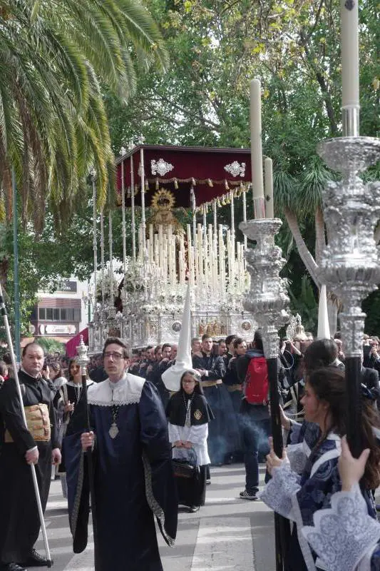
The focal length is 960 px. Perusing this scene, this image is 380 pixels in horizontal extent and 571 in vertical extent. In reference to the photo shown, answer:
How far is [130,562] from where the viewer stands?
611 centimetres

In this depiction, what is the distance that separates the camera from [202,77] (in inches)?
1163

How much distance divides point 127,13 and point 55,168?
2.23 metres

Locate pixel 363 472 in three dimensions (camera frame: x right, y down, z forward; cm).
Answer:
(58, 63, 320)

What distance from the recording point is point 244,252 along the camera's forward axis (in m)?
4.74

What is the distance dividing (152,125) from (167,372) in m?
21.4

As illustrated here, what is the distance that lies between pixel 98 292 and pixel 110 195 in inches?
248

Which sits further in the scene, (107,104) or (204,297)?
(107,104)

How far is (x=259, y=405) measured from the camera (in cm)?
1120

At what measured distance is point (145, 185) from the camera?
19.9 metres

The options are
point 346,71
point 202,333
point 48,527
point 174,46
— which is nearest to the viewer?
point 346,71

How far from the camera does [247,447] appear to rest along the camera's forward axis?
1088 cm

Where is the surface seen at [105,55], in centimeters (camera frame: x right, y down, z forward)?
(-110, -299, 1244)

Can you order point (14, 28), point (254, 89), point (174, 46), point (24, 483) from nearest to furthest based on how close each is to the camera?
point (254, 89) < point (24, 483) < point (14, 28) < point (174, 46)

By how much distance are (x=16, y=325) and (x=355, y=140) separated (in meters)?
24.1

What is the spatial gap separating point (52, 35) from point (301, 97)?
627 inches

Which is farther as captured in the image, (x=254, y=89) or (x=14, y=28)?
(x=14, y=28)

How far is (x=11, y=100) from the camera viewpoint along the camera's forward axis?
1138 cm

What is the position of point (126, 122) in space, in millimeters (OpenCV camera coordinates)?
(-2068, -5309, 31188)

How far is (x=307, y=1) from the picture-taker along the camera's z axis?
10.3 metres

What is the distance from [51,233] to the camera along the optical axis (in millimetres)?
32312

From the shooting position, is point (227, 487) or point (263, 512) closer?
point (263, 512)

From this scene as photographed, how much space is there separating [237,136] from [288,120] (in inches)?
78.3
